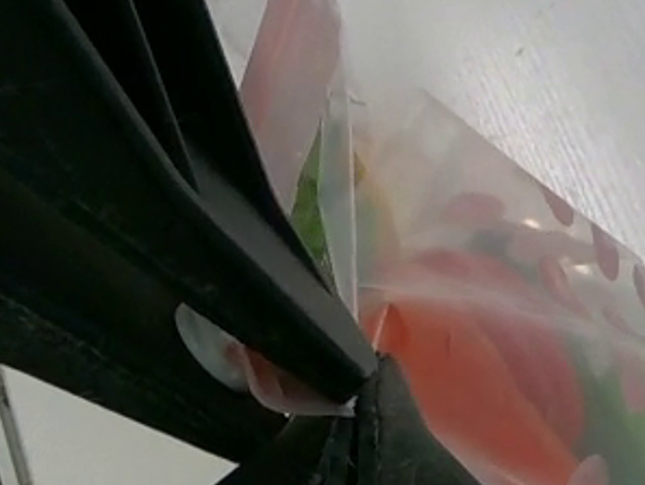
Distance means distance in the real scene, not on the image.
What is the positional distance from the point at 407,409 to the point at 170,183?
0.04 meters

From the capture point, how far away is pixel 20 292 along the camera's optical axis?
9.4 centimetres

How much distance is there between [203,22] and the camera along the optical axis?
0.13m

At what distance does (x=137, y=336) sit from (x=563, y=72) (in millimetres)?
360

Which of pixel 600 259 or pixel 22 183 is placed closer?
pixel 22 183

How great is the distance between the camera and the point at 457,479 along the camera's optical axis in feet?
0.29

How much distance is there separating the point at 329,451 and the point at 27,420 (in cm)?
42.3

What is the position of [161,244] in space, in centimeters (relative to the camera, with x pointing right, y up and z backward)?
(-1.7, 0.0, -9.6)

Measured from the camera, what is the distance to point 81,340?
99mm

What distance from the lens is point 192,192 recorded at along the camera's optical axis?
9.9cm

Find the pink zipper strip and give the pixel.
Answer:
(281,61)

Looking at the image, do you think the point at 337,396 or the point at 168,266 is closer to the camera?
the point at 168,266

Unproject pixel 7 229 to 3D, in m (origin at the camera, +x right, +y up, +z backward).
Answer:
(-0.033, 0.001, -0.094)

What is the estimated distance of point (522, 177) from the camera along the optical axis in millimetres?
414

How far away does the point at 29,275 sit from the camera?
95 mm

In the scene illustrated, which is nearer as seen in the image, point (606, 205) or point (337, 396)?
point (337, 396)

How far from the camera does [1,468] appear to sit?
1.584ft

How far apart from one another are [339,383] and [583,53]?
34.4 centimetres

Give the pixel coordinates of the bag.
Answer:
[567,346]
